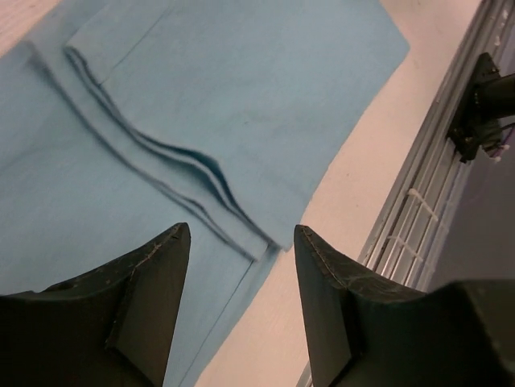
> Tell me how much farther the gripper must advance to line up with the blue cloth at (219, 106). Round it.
That'd be 15 centimeters.
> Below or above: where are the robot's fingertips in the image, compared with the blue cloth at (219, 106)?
The robot's fingertips appear below the blue cloth at (219, 106) in the image.
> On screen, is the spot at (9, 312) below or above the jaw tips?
The spot at (9, 312) appears below the jaw tips in the picture.
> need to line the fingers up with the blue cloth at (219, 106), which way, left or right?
Pretty sure it's left.
